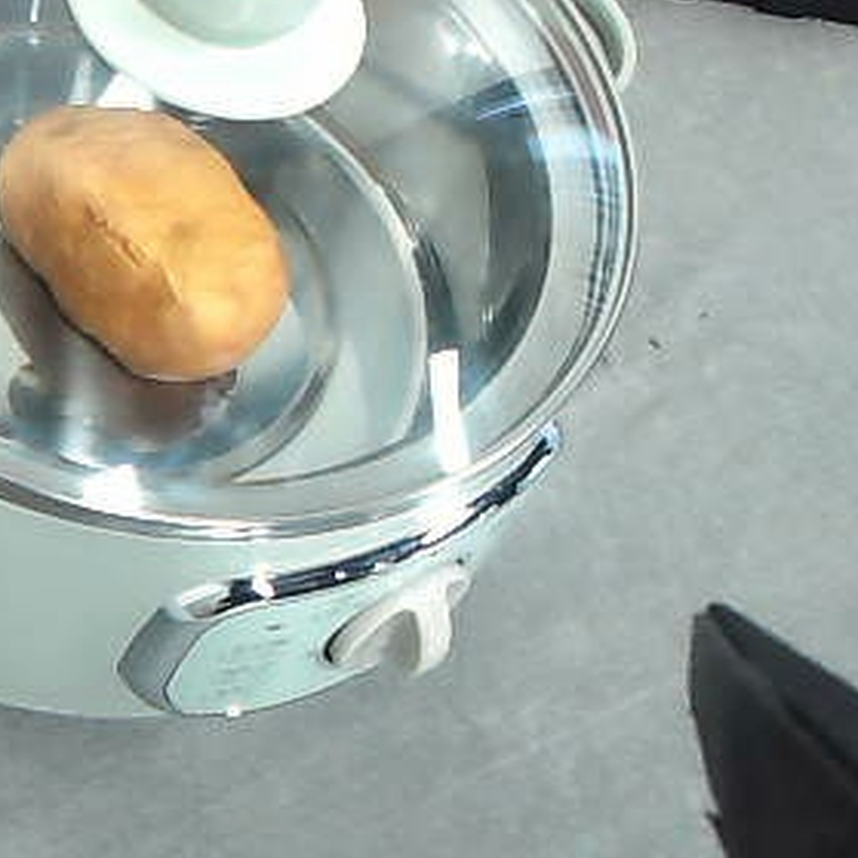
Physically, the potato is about 3 in in length.
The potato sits 15 in from the camera.
